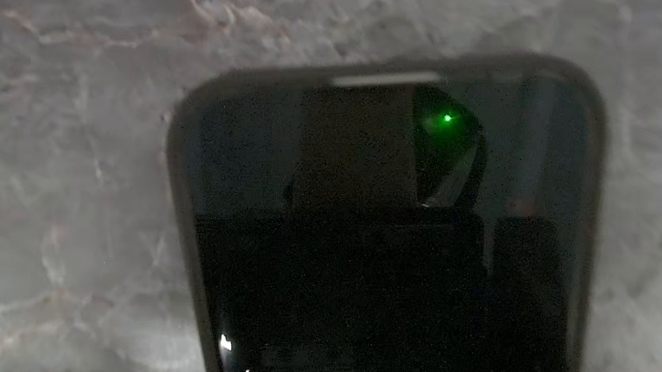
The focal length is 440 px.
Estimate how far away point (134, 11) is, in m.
0.08
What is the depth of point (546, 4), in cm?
7.8
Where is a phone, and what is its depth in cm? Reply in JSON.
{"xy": [384, 197], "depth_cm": 8.6}
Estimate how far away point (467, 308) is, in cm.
9.3
